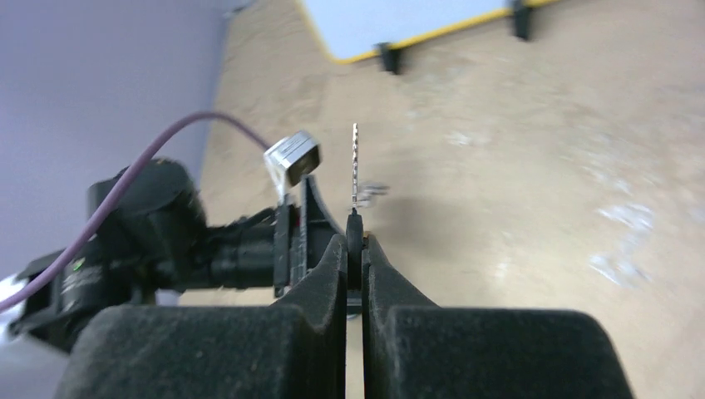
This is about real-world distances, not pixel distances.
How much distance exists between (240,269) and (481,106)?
0.27 meters

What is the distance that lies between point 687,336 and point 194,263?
35.0 centimetres

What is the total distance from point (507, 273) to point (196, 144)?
2.382 ft

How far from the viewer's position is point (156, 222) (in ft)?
0.80

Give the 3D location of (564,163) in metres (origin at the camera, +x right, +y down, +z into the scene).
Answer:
(0.167, -0.034, 0.292)

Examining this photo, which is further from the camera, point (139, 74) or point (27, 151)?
point (139, 74)

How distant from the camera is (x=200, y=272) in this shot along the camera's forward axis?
11.55 inches

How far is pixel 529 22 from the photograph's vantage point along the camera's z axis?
0.31m

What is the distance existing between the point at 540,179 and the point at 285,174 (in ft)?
0.73

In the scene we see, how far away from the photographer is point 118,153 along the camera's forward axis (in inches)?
27.75

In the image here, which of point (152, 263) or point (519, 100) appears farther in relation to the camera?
point (519, 100)

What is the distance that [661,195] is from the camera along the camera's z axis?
247 millimetres

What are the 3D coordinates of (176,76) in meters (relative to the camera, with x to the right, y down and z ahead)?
(-0.396, -0.281, 0.777)

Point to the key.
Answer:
[355, 166]

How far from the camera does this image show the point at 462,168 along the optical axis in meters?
0.35

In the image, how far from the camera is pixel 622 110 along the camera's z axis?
0.27m

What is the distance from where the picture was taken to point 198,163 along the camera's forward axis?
80.9 centimetres
